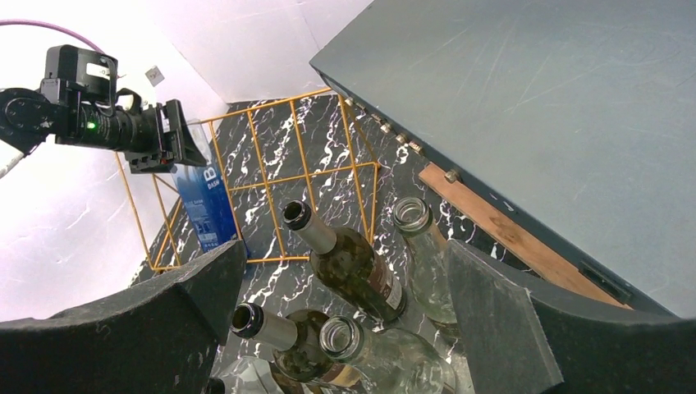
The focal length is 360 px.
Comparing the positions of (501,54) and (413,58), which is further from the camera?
(413,58)

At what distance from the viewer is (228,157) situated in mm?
905

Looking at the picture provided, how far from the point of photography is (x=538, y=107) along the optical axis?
268mm

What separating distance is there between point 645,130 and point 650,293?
10.8 centimetres

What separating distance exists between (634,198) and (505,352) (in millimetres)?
182

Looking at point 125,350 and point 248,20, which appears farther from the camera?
point 248,20

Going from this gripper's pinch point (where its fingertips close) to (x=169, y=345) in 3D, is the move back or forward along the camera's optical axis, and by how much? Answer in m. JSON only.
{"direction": "back", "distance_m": 0.063}

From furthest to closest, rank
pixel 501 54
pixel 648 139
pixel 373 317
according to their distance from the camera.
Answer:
pixel 373 317
pixel 501 54
pixel 648 139

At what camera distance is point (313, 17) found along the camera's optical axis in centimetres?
70.8

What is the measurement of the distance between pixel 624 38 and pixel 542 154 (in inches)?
4.54

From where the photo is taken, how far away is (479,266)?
0.365 feet

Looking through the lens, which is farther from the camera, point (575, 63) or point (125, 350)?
point (575, 63)

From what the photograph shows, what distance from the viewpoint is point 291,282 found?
641mm

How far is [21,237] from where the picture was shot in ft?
2.221

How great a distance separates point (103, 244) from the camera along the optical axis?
0.809 m

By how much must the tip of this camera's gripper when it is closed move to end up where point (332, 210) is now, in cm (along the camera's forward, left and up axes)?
(54.1, 2.9, 0.0)

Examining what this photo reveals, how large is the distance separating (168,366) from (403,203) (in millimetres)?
217

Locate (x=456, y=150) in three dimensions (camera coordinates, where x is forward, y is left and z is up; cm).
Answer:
(28.1, -8.5, 4.0)

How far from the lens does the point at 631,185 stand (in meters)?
0.216

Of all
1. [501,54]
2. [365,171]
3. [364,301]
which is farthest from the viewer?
[365,171]

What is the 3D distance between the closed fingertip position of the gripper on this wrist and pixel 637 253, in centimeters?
17.3

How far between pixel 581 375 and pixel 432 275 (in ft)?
0.929

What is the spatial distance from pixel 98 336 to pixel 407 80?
329 millimetres

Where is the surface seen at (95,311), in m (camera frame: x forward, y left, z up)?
(0.073, 0.053, -0.023)

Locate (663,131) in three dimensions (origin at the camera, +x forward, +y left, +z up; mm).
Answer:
(223, -199, 44)

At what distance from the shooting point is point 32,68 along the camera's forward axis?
0.666 m

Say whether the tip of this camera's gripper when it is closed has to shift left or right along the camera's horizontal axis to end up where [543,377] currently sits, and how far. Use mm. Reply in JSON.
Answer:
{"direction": "right", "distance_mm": 44}
